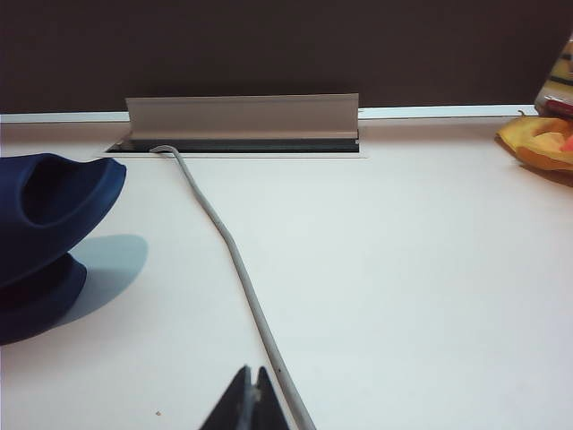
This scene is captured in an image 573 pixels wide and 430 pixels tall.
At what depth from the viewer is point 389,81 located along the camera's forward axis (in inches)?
24.48

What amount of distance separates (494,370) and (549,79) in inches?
16.93

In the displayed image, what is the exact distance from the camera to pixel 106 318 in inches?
12.32

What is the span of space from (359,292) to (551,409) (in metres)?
0.141

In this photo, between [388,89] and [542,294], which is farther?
[388,89]

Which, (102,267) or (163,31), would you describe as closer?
(102,267)

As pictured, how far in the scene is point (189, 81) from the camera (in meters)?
0.659

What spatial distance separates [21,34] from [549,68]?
0.806m

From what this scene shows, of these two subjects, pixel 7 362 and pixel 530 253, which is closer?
pixel 7 362

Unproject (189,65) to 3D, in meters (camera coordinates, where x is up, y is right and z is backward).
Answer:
(0.233, -0.161, -0.644)

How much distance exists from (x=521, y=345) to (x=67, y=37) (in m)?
0.724

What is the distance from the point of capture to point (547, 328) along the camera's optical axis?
28.2 cm

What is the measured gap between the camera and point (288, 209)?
439 millimetres

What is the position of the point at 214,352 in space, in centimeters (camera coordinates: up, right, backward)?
(-9.5, -5.3, -27.9)

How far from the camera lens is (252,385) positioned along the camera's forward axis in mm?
255

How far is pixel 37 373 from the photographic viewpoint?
27.2 cm

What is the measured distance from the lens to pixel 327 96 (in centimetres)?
61.2

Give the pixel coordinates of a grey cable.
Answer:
(237, 260)
